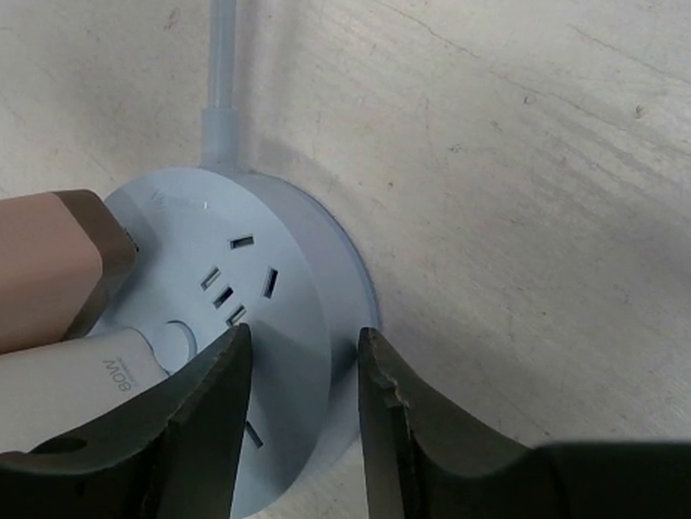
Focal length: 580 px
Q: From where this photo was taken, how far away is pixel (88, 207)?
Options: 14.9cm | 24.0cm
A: 14.9cm
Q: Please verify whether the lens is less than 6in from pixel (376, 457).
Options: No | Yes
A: Yes
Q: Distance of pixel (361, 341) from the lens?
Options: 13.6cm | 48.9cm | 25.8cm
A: 13.6cm
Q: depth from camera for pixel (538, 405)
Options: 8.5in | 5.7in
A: 5.7in
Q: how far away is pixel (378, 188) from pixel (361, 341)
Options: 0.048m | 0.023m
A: 0.048m
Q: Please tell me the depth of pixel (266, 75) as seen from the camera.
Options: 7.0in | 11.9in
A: 7.0in
